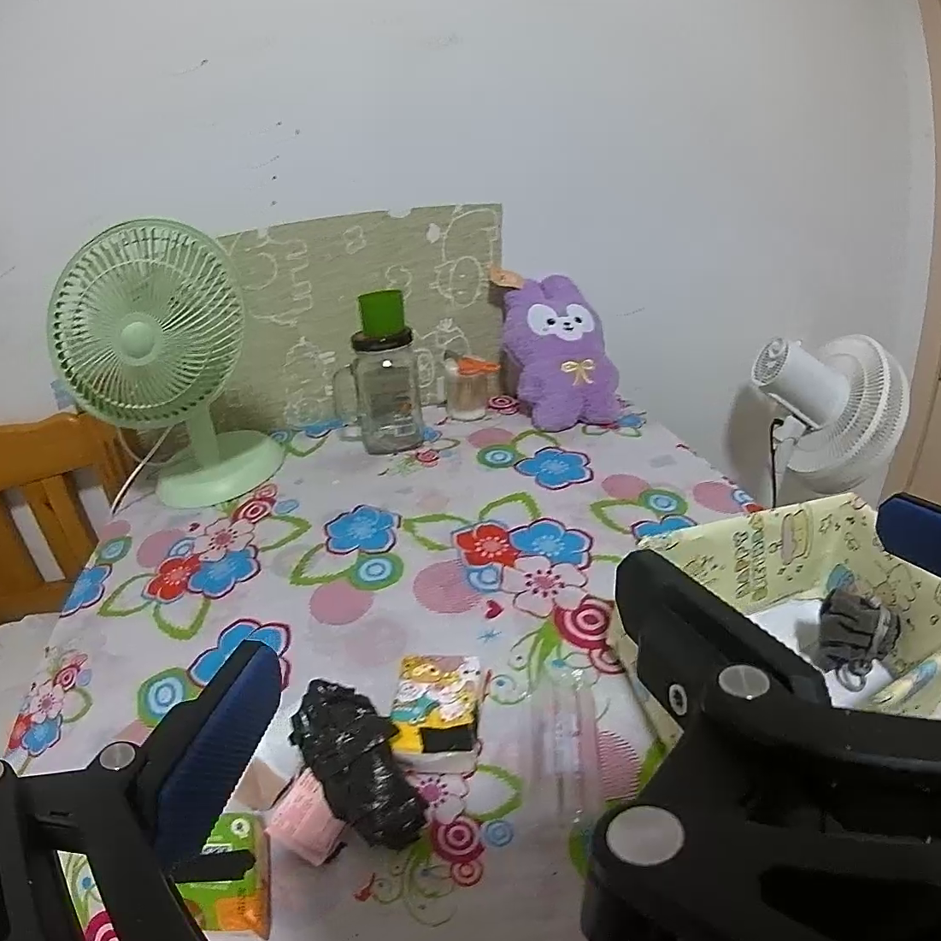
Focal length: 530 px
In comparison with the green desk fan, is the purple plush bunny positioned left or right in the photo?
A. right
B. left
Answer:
A. right
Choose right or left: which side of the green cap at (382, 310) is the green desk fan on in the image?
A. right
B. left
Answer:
B. left
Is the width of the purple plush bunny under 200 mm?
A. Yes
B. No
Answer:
A. Yes
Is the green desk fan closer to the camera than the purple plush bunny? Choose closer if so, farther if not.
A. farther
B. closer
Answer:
B. closer
